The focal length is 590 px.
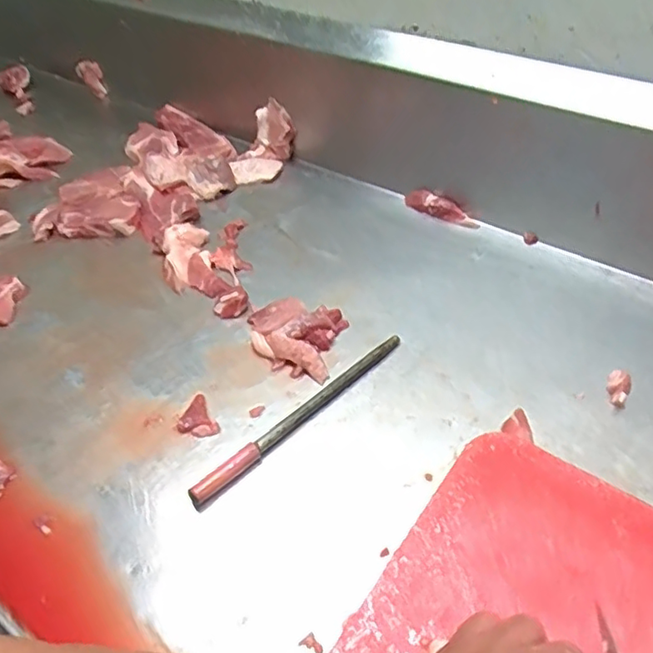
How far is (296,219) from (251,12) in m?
0.323

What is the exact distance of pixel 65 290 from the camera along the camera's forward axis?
75.4cm

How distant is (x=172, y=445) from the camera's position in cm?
57.6

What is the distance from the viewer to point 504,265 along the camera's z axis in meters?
0.731

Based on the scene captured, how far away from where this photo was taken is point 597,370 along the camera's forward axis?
2.002 feet

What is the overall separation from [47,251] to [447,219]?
54.1cm

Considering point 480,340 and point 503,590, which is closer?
point 503,590

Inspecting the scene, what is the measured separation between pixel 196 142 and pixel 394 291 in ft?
1.616

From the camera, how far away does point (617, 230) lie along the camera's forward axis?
0.681 meters

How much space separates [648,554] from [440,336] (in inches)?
11.37

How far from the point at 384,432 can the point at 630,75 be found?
1.474ft

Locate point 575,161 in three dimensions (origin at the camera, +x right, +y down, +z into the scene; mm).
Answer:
(281, -186, 669)

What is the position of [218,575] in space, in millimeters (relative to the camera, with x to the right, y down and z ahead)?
(-88, 202, 484)

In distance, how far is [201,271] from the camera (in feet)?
2.421

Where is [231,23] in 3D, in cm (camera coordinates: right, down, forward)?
(-14.3, -45.3, 88.9)

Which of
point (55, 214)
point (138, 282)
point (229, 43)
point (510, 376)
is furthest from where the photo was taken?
point (229, 43)

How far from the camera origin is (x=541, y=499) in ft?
1.591

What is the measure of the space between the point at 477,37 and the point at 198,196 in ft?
1.405

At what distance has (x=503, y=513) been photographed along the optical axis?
1.570 feet

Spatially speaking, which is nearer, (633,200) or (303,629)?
(303,629)

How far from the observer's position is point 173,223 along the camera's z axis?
818 mm

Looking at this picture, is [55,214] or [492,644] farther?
[55,214]

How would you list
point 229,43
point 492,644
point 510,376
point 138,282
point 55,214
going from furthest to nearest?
point 229,43 → point 55,214 → point 138,282 → point 510,376 → point 492,644
